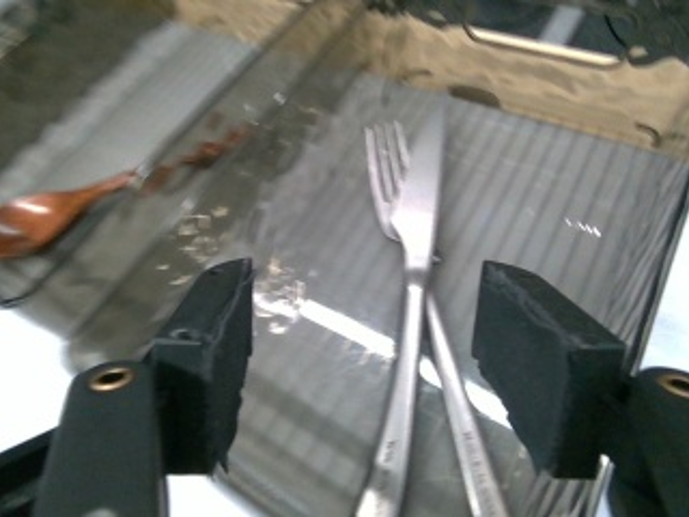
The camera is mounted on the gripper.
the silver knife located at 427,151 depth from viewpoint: 27 cm
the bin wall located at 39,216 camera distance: 26 cm
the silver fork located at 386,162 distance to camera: 27 cm
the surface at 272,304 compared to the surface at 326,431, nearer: the surface at 326,431
